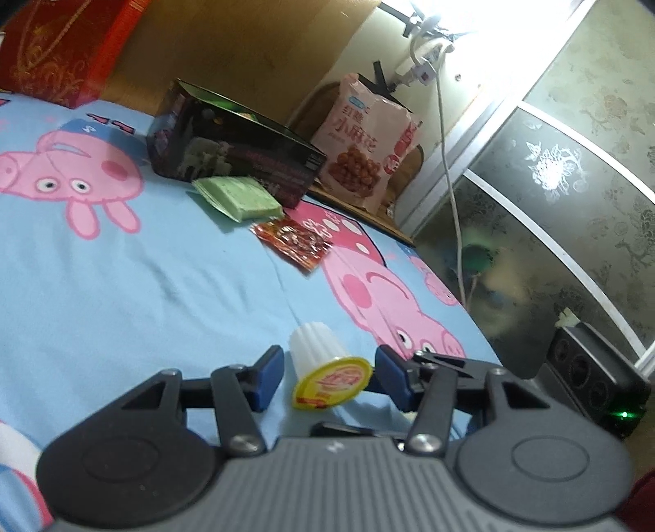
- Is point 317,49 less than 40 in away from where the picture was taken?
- yes
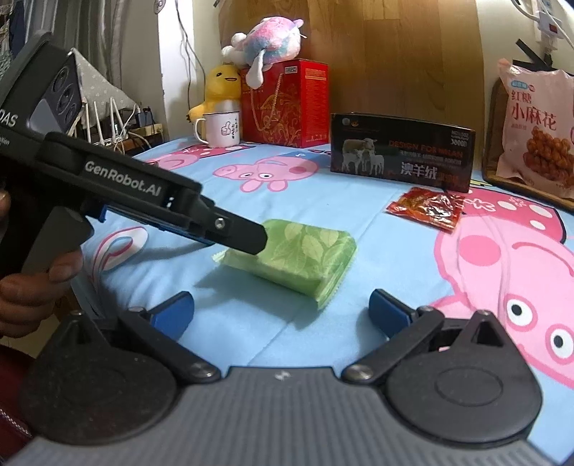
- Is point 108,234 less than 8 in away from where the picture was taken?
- no
